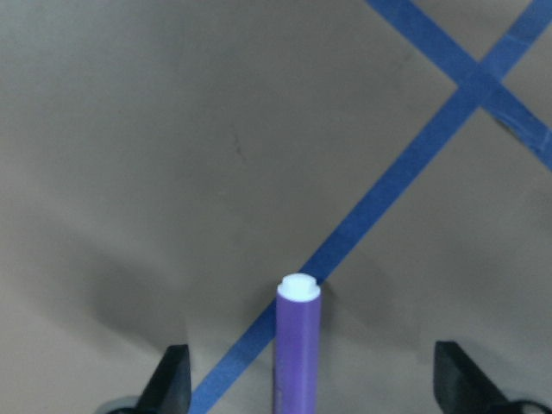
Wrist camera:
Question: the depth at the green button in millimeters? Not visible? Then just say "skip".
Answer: skip

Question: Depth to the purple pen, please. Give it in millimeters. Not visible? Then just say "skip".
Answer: Around 143mm.

